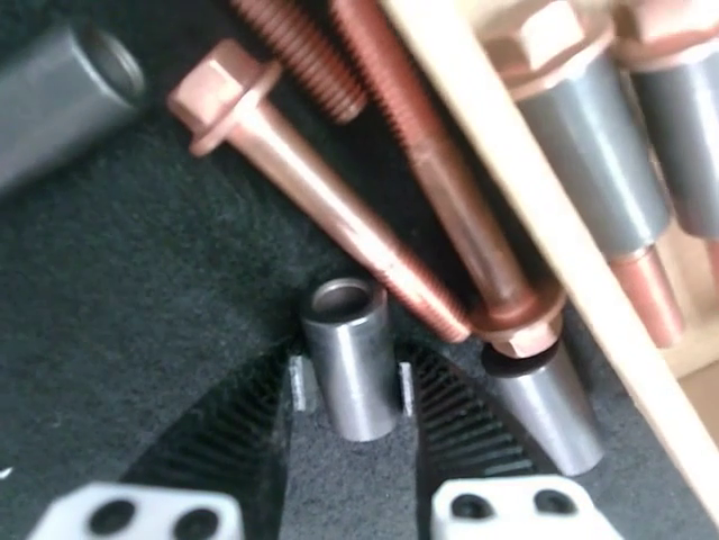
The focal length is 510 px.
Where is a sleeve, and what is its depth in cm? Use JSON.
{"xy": [343, 326], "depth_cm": 10.8}
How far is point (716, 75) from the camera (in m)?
0.091
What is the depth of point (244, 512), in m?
0.077
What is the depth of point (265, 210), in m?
0.114
